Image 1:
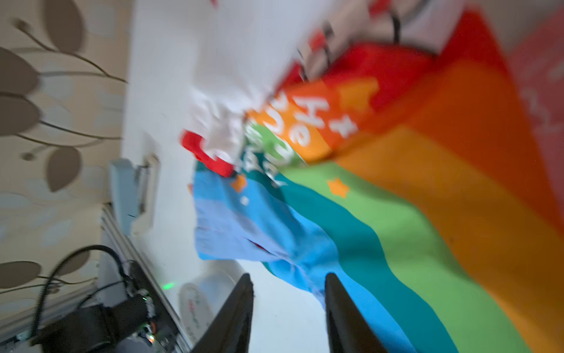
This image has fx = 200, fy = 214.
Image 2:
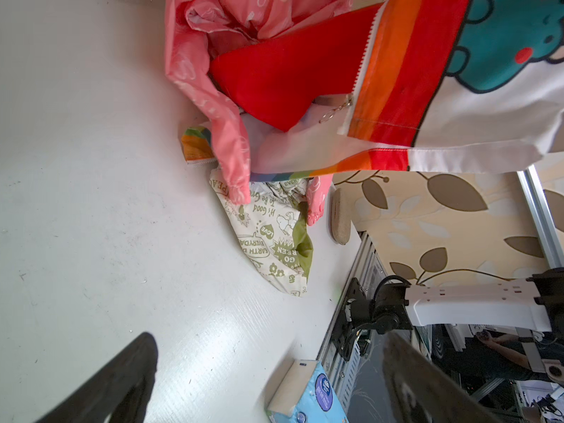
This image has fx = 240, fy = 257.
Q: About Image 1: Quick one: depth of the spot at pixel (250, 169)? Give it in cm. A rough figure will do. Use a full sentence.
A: Along the camera's viewing axis, the spot at pixel (250, 169) is 19 centimetres out.
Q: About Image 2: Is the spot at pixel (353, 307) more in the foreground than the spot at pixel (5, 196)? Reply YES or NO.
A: NO.
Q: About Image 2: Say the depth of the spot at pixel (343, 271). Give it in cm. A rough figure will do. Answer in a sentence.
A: The distance between the camera and the spot at pixel (343, 271) comes out to 66 centimetres.
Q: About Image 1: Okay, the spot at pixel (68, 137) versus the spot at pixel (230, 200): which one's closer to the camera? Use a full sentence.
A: Looking at the spot at pixel (68, 137) and the spot at pixel (230, 200), what sits nearer the lens is the spot at pixel (230, 200).
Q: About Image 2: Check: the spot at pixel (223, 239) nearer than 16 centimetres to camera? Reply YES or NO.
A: NO.
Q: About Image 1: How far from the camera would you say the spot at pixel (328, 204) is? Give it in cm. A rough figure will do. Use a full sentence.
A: Relative to the camera, the spot at pixel (328, 204) sits at a depth of 16 centimetres.
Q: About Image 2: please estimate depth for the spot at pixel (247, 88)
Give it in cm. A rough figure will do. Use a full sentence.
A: The spot at pixel (247, 88) is at a depth of 32 centimetres.
